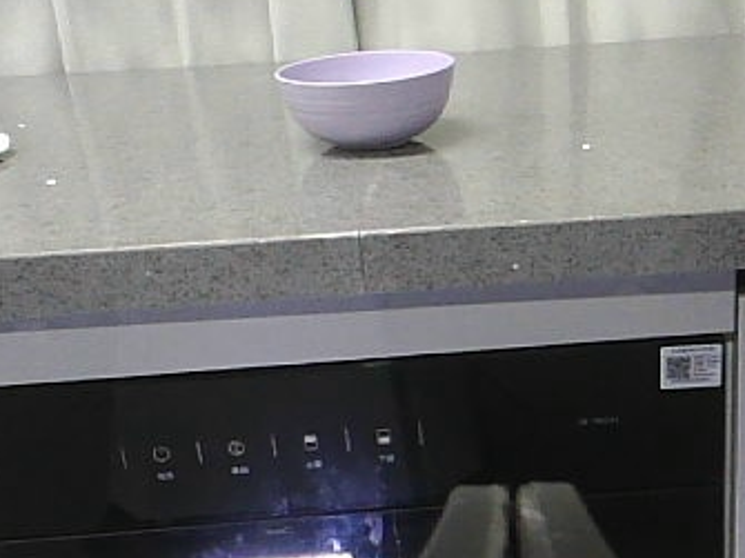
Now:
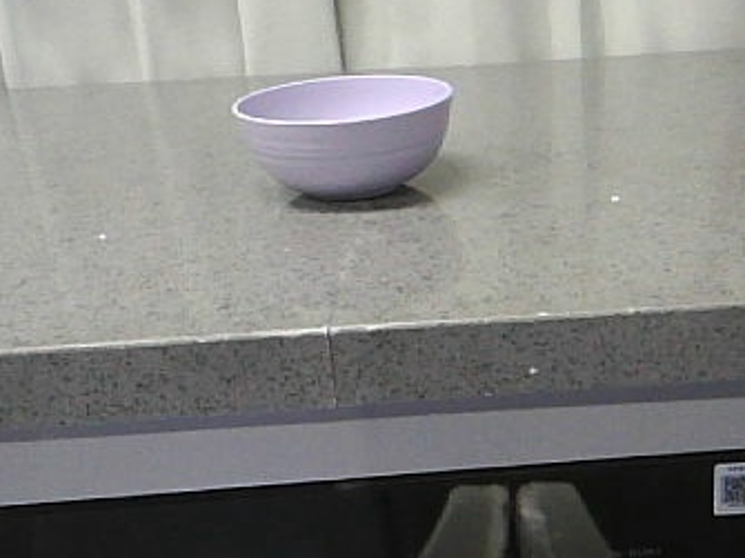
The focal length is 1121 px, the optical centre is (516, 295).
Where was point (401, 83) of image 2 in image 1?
[413, 57]
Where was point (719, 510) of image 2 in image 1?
[664, 385]
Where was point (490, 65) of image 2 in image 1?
[488, 51]
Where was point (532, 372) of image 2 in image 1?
[515, 267]
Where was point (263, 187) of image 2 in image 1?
[299, 141]
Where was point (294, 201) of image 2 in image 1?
[324, 152]
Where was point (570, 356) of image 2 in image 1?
[544, 255]
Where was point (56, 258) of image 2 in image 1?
[137, 192]
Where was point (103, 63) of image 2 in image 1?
[149, 51]
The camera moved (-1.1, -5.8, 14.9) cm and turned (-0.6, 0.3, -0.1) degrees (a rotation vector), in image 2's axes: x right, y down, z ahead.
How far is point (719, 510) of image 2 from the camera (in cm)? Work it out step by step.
Same point in image 1: (664, 385)
Lens distortion: small
With the camera's turn undone = (664, 385) rotated by (0.6, -0.3, 0.1) degrees = (658, 373)
Disparity in y = 373 - 510 = -137 px
Pixels from centre = 373 - 295 = 78 px
Depth = (focal length · move down - pixels from centre · move ahead) / disparity = (1121 · (-5.8) - 78 · 14.9) / (-137) = (-6501.8 - 1162.2) / (-137) = -7664 / (-137) = 55.9 cm
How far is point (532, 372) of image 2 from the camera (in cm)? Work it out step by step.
Same point in image 1: (515, 267)
Lens distortion: small
With the camera's turn undone = (515, 267) rotated by (0.6, -0.3, 0.1) degrees = (509, 255)
Disparity in y = 255 - 372 = -117 px
Pixels from centre = 255 - 295 = -40 px
Depth = (focal length · move down - pixels from centre · move ahead) / disparity = (1121 · (-5.8) - (-40) · 14.9) / (-117) = (-6501.8 - (-596)) / (-117) = -5905.8 / (-117) = 50.5 cm
